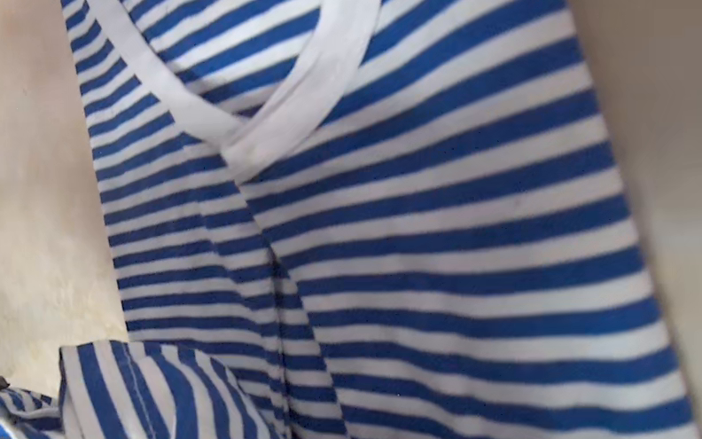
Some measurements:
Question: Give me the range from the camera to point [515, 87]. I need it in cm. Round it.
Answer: 14 cm

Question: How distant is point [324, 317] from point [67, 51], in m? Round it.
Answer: 0.19 m

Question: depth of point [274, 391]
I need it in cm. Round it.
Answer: 21 cm

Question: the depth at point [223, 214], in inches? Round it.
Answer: 8 in

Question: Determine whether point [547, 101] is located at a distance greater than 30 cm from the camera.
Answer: nope

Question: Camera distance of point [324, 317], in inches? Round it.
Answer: 7 in

